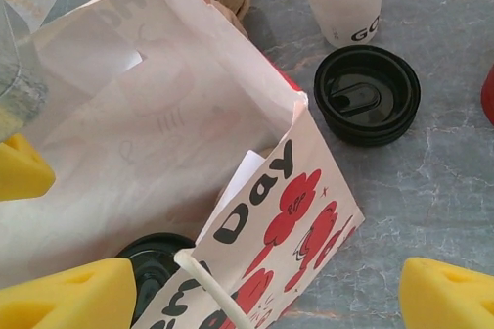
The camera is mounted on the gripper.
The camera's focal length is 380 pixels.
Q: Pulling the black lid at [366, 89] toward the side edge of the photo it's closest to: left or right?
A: right
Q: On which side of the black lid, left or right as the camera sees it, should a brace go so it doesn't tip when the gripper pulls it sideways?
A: left
